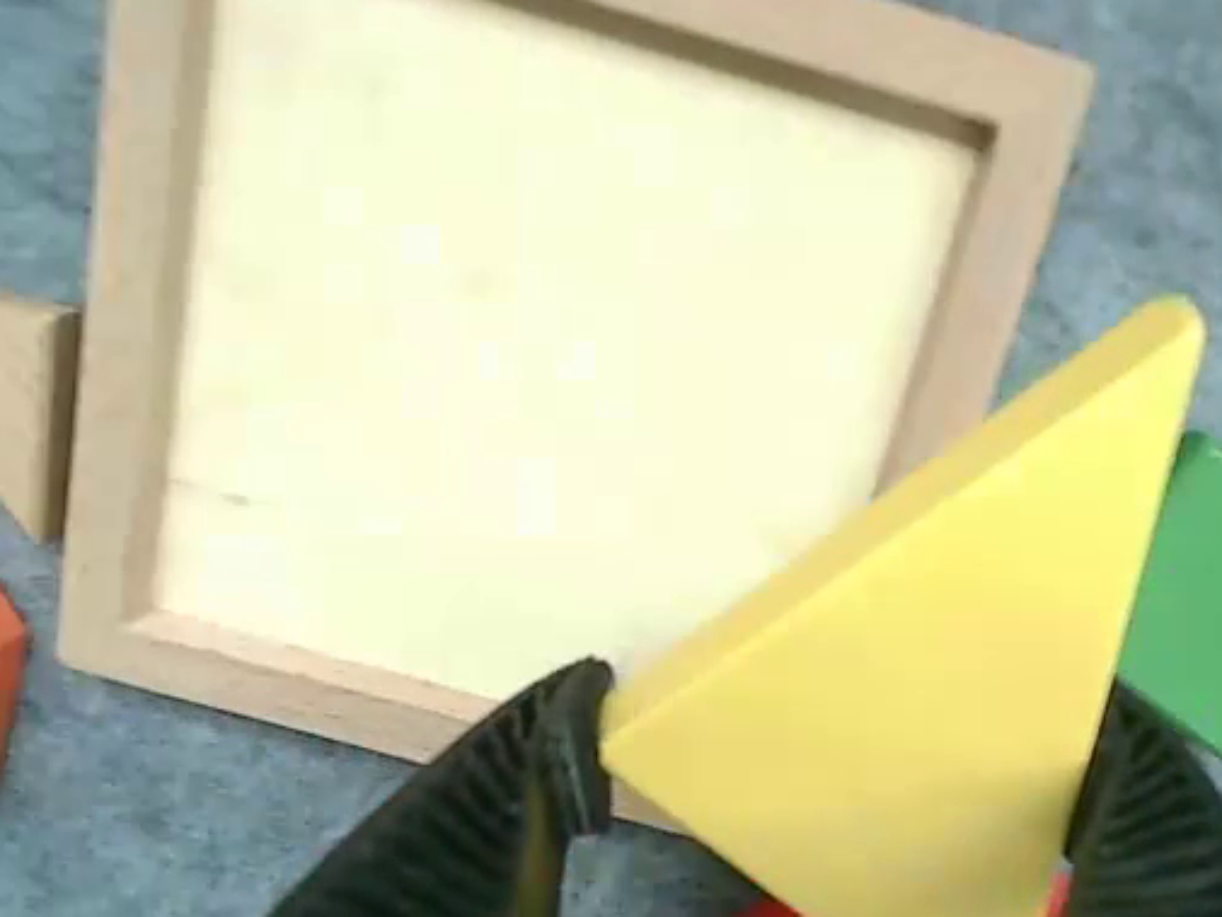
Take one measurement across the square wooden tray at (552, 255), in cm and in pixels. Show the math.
Physical size ≈ 12.2 cm
Edge pixels: (91, 302), (995, 376)
Size in the image = √((995 - 91)² + (376 - 302)²) = 907 px
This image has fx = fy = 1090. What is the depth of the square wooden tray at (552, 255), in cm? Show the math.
Depth = focal length · physical size / size in the image = 1090 · 12.2 / 907 = 14.7 cm
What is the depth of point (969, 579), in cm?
10.0
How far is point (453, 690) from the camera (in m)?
0.169
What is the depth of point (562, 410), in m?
0.157
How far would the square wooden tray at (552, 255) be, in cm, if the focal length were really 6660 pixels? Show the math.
Depth = focal length · physical size / size in the image = 6660 · 12.2 / 907 = 89.6 cm
